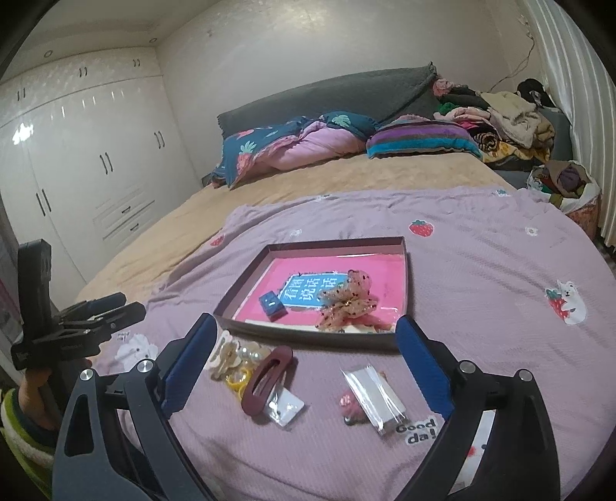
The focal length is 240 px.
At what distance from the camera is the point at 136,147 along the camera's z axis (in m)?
1.859

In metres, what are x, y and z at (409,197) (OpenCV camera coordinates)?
(0.299, -0.162, 0.629)

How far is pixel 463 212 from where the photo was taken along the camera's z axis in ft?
1.597

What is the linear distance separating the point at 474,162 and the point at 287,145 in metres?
1.021

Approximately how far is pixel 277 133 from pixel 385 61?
135.7cm

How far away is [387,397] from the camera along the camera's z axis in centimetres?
19.6

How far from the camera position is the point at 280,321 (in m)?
0.372

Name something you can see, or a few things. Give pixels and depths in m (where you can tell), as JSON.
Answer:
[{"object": "small pink charm", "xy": [349, 405], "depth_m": 0.209}, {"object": "clear packet", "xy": [374, 397]}, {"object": "small blue box", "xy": [272, 303], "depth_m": 0.378}, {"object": "maroon hair clip", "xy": [268, 380], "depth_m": 0.255}, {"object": "beige dotted bow", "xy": [347, 299], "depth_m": 0.349}, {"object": "shallow dark tray", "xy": [400, 278]}]

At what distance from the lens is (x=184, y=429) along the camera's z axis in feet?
0.736

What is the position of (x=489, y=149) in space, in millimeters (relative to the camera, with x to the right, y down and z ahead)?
(1195, -672, 1079)

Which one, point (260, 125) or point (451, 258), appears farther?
point (260, 125)

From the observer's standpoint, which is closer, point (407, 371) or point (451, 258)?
point (407, 371)

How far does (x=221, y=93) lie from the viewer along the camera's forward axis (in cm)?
204.3

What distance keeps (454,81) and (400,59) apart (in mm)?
526

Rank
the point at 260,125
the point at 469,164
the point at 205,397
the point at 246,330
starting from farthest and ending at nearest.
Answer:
the point at 260,125 > the point at 469,164 > the point at 246,330 > the point at 205,397

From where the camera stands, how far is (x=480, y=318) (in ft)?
0.841

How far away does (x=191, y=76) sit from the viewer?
6.434 ft

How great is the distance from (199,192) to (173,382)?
1842 millimetres
